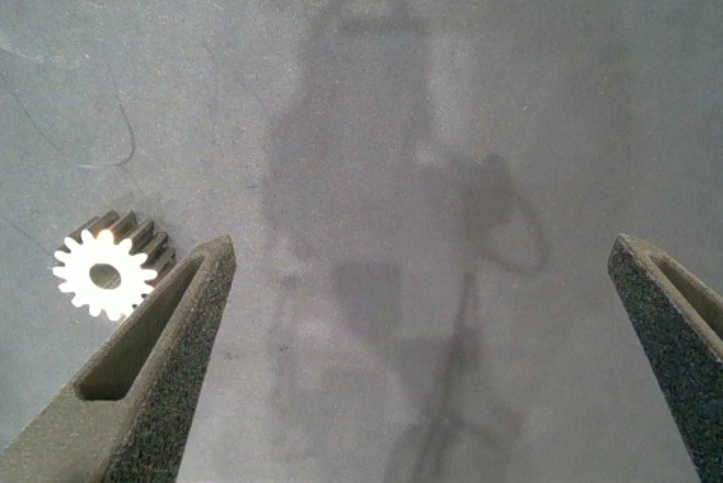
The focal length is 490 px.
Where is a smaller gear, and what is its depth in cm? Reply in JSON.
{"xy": [117, 256], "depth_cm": 23.8}
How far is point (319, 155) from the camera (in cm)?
25.1
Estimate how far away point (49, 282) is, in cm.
27.6
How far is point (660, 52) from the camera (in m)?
0.24
